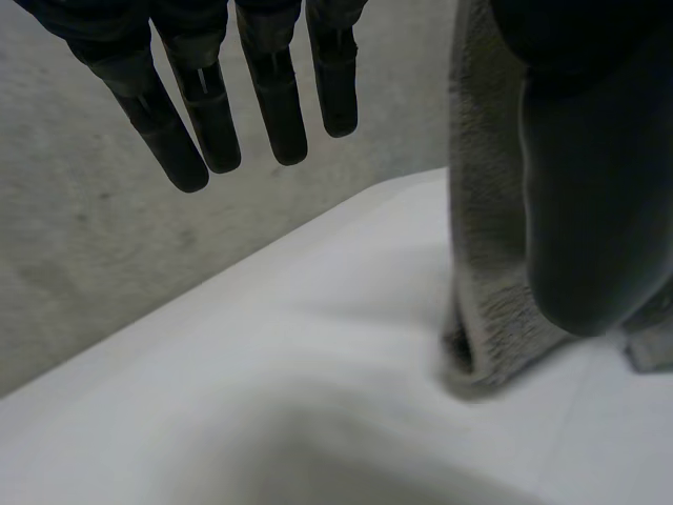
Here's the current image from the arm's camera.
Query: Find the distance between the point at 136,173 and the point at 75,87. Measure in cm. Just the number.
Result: 12.4
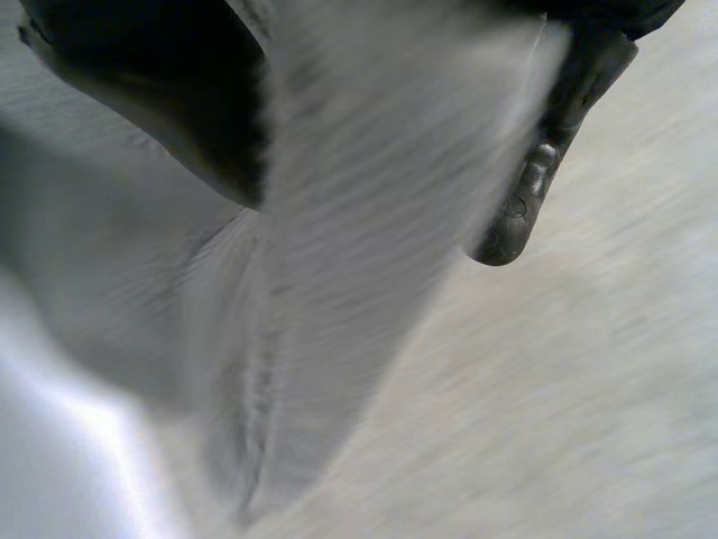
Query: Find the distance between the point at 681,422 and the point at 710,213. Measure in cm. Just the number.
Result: 25.9
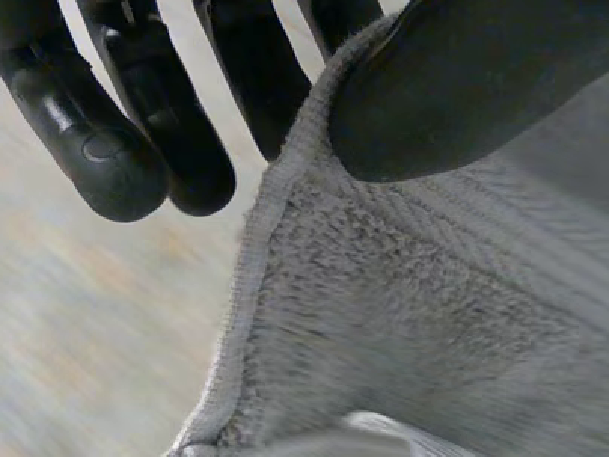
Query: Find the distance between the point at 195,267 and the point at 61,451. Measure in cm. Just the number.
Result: 20.1
